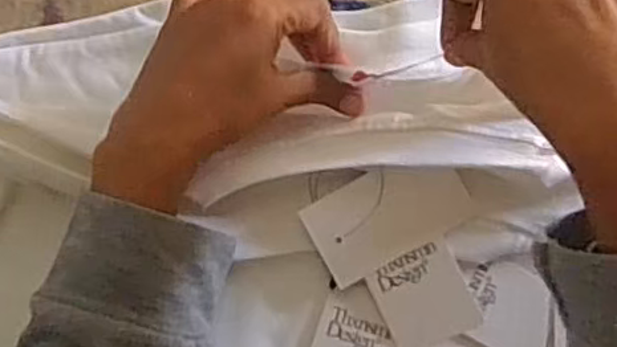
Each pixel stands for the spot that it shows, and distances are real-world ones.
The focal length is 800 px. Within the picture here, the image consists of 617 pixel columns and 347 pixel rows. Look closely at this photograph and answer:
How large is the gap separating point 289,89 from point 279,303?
0.359 feet

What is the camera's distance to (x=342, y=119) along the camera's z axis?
1.388ft

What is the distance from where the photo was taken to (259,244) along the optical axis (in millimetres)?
409

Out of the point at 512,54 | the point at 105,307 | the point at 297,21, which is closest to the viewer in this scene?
the point at 512,54

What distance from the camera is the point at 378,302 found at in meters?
0.405

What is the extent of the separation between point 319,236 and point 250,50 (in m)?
0.102

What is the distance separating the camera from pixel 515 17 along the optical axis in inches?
12.19

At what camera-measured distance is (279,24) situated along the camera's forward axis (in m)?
0.382

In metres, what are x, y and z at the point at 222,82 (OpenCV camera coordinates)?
(-0.040, -0.042, 0.369)

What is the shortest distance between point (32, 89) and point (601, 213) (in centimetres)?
32.1

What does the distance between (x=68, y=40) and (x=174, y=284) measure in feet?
0.621

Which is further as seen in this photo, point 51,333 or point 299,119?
point 299,119

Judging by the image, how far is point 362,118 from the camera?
42.4cm

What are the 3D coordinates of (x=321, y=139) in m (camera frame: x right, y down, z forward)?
(0.007, -0.018, 0.418)

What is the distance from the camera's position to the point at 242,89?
1.226 ft

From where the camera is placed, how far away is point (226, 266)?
1.305 ft

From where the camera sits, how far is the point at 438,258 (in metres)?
0.407

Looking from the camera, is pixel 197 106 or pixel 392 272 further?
pixel 392 272

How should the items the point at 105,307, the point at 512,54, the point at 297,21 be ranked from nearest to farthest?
the point at 512,54 → the point at 105,307 → the point at 297,21

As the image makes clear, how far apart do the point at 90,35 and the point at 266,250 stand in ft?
0.570

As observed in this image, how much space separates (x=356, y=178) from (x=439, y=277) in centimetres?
6.5

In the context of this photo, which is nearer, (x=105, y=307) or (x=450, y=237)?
(x=105, y=307)

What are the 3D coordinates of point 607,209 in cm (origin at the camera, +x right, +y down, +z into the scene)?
(10.7, 1.3, 29.5)
